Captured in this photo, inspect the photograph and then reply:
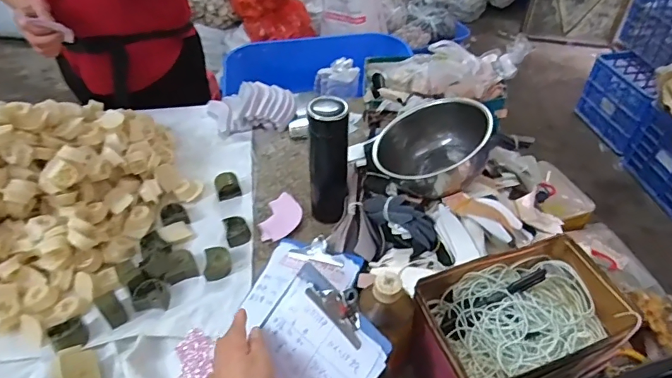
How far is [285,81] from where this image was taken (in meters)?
1.48

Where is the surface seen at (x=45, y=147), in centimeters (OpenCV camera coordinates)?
(-45.0, -6.4, 68.5)

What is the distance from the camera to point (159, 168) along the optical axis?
0.79 m

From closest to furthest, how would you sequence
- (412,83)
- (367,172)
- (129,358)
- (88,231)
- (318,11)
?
(129,358) → (88,231) → (367,172) → (412,83) → (318,11)

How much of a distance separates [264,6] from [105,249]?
171.4cm

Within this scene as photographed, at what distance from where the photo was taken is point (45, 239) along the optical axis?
643 millimetres

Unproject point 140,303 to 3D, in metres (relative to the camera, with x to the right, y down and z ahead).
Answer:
(-0.288, 0.169, 0.652)

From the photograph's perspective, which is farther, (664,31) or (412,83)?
(664,31)

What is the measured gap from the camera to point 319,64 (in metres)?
1.49

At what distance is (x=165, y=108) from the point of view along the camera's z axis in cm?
104.2

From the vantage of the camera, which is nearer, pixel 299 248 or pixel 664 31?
pixel 299 248

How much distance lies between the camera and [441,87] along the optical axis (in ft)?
2.86

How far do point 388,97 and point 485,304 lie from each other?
0.48 meters

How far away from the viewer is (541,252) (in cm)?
59.3

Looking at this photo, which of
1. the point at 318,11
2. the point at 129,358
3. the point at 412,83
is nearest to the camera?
the point at 129,358

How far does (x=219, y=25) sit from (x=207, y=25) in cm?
6.0

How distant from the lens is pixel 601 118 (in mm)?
2018

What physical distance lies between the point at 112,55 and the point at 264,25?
1336 millimetres

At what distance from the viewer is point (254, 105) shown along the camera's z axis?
0.96 m

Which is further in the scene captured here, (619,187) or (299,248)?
(619,187)

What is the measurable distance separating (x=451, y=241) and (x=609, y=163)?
1677mm

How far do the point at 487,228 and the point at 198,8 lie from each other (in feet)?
6.69

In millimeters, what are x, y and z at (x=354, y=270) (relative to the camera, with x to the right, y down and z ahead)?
(28, 125, 673)
